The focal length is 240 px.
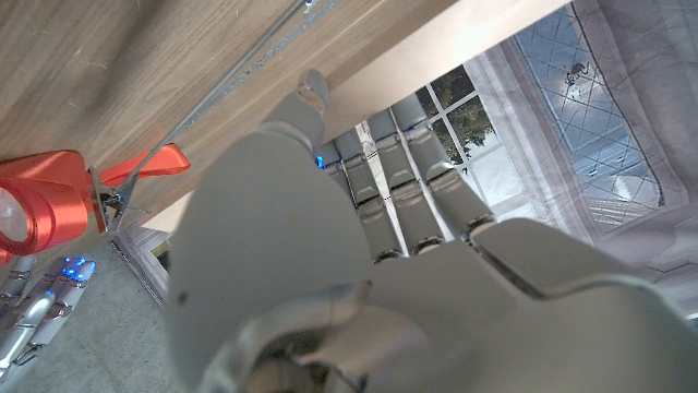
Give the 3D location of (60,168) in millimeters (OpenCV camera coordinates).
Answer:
(-330, -36, 283)

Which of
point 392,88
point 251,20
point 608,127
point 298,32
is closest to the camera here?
point 392,88

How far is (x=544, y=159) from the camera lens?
1.773 feet

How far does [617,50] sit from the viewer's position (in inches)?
19.19

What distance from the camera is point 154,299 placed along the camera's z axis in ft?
2.93

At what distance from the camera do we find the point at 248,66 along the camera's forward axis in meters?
0.35

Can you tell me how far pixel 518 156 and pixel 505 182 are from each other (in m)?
0.06

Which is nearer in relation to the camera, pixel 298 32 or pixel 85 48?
pixel 85 48

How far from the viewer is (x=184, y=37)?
242 millimetres

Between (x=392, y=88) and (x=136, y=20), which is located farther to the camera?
(x=136, y=20)

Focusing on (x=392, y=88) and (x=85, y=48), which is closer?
(x=392, y=88)

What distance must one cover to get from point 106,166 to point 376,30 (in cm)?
52.6

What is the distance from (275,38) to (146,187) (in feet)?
1.53

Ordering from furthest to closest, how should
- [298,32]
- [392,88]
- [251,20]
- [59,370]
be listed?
[59,370]
[298,32]
[251,20]
[392,88]

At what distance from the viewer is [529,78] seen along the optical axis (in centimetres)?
52.2

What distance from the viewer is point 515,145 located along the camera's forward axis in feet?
1.79

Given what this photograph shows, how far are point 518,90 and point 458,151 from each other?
16.4 cm

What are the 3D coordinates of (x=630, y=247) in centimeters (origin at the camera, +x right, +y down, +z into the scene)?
(64.4, 9.2, 54.5)

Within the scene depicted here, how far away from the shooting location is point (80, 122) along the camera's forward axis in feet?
0.87

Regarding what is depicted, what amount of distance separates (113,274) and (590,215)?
1413mm

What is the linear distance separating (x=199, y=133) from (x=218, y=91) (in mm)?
145

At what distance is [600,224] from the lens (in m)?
0.55

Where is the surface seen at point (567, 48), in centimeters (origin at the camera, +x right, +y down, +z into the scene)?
(46.6, -29.4, 50.5)
